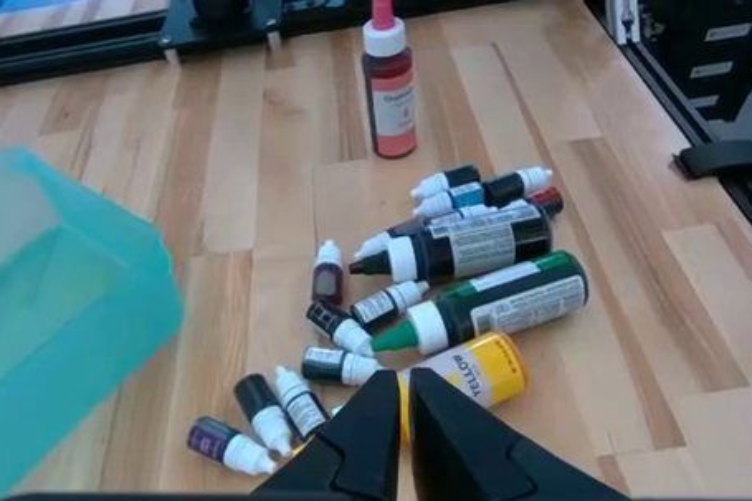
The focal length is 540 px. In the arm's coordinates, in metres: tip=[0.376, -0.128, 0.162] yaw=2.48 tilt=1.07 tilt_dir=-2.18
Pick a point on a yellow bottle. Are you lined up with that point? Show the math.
Yellow bottle: pixel (480, 366)
Spot straight below the gripper: below the picture
Offset right in the picture ≈ 0.037 m
Offset up in the picture ≈ 0.091 m
Picture right, in the arm's axes = (cos(yaw), sin(yaw)) = (cos(2.48), sin(2.48)) = (-0.789, 0.614)
Picture up, in the arm's axes = (-sin(yaw), cos(yaw)) = (-0.614, -0.789)
Move = offset right × picture right + offset up × picture up = 0.037 × (-0.789, 0.614) + 0.091 × (-0.614, -0.789) = (-0.085, -0.049) m
Target = tip + move = (0.376, -0.128) + (-0.085, -0.049) = (0.291, -0.177) m
Length of the move = √((-0.085)² + (-0.049)²) = 0.098 m
Lined up (within 0.02 m)? 0.098 ≥ 0.02, so no
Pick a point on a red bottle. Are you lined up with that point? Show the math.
Red bottle: pixel (389, 55)
Spot straight below the gripper: below the picture
Offset right in the picture ≈ 0.005 m
Offset up in the picture ≈ 0.300 m
Picture right, in the arm's axes = (cos(yaw), sin(yaw)) = (cos(2.48), sin(2.48)) = (-0.789, 0.614)
Picture up, in the arm's axes = (-sin(yaw), cos(yaw)) = (-0.614, -0.789)
Move = offset right × picture right + offset up × picture up = 0.005 × (-0.789, 0.614) + 0.300 × (-0.614, -0.789) = (-0.188, -0.234) m
Target = tip + move = (0.376, -0.128) + (-0.188, -0.234) = (0.188, -0.362) m
Length of the move = √((-0.188)² + (-0.234)²) = 0.300 m
Lined up (within 0.02 m)? 0.300 ≥ 0.02, so no
